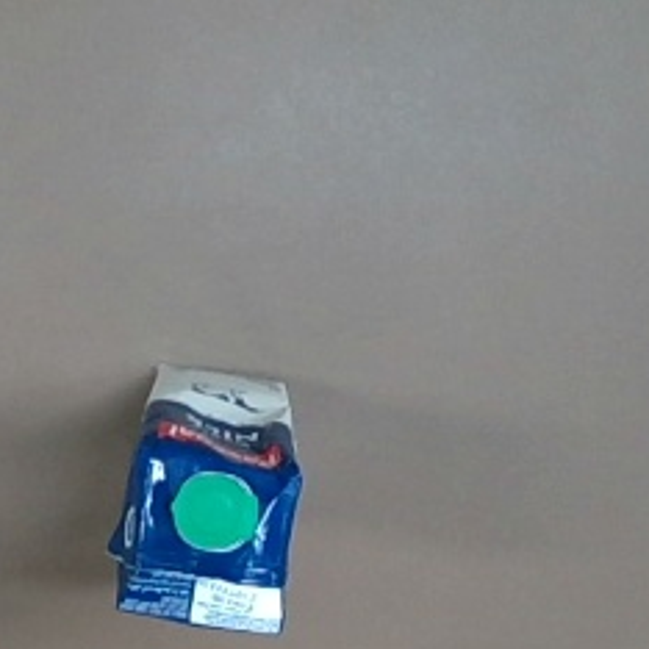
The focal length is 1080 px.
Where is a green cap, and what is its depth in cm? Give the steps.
Location: (212, 508)
Edge pixels: (173, 511), (259, 511)
Apparent size = 259 − 173 = 86 px
Real size ≈ 3.5 cm
Distance = focal length × real size ÷ apparent size = 1080 × 3.5 ÷ 86 = 44.0 cm
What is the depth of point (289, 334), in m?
0.626
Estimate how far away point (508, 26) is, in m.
0.595
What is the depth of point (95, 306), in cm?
62.1
